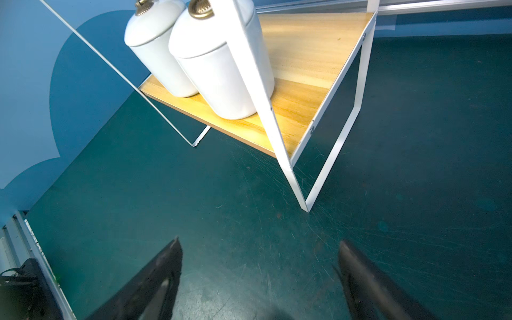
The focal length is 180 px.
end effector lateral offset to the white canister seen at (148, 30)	Left 109 mm.
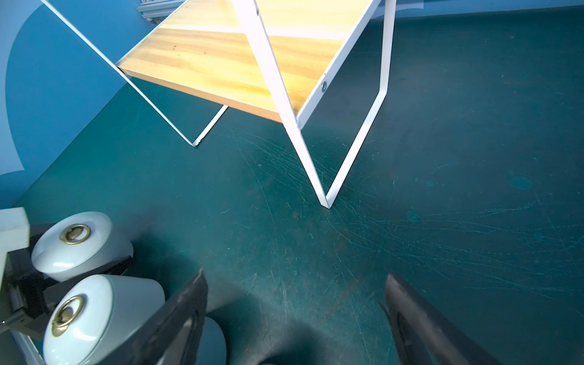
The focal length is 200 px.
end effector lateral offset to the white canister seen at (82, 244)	Left 259 mm.
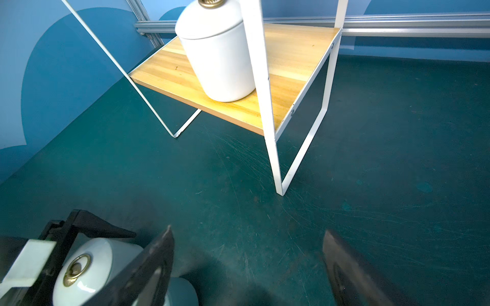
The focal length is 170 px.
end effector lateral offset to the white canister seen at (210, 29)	Left 31 mm.
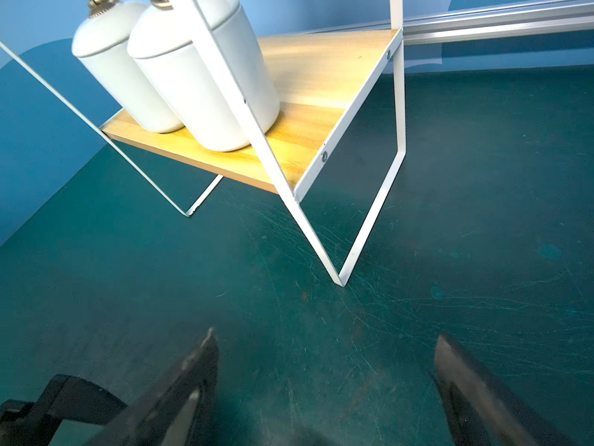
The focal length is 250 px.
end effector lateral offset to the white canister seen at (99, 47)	Left 170 mm.
